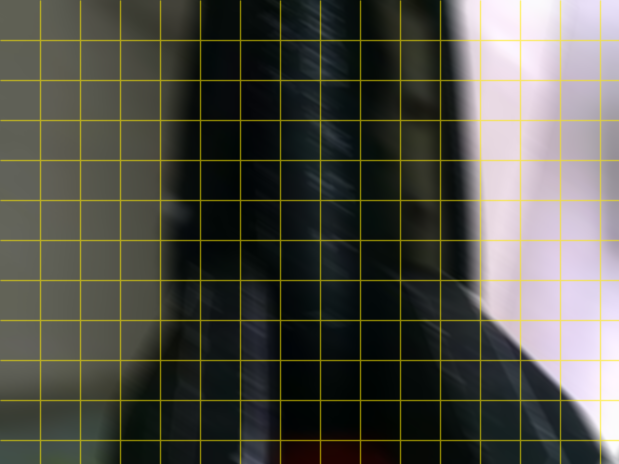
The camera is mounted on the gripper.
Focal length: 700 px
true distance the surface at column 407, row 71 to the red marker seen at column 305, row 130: 2.1 cm
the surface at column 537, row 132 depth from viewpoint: 27.3 cm
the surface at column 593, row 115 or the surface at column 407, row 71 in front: the surface at column 407, row 71
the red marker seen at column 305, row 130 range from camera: 10.2 cm
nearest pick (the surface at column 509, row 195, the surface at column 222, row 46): the surface at column 222, row 46
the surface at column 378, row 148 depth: 10.9 cm
